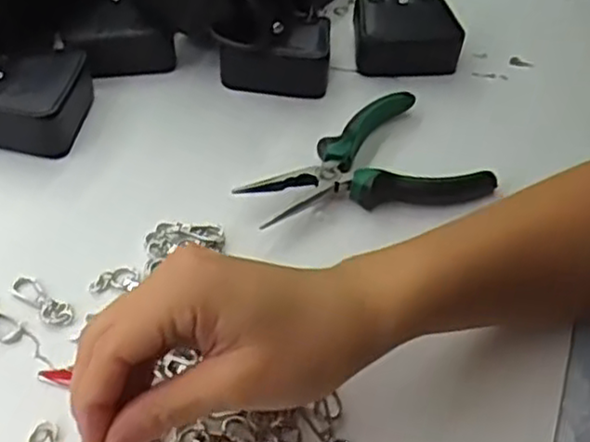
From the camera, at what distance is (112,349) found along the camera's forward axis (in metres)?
0.263

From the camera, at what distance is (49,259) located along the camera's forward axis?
1.332ft

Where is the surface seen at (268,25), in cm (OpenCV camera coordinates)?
(-1.8, -13.3, 48.5)

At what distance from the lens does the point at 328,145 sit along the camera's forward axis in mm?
448

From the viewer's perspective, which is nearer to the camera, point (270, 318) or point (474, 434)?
point (270, 318)

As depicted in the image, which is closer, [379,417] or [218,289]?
[218,289]

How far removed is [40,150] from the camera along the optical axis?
453 millimetres

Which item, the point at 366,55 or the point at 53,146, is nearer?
the point at 53,146

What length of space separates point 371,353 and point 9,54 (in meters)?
0.325

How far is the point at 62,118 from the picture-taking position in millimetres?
437

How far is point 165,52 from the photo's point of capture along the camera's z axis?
513mm

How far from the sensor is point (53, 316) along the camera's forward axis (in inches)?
14.52

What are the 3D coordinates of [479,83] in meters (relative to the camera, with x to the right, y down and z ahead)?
(0.142, -0.106, 0.550)

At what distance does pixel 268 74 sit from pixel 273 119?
35 millimetres

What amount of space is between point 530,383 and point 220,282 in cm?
18.2

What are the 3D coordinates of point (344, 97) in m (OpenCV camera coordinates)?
(0.036, -0.090, 0.522)

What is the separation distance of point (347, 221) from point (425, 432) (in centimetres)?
14.1

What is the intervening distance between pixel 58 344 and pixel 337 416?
0.145 meters

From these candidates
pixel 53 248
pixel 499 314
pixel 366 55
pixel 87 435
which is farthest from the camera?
pixel 366 55

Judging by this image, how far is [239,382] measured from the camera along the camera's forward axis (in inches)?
10.57

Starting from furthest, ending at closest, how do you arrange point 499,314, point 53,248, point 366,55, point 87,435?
point 366,55 > point 53,248 > point 499,314 > point 87,435

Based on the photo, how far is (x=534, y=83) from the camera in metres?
0.557

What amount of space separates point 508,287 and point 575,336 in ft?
0.284
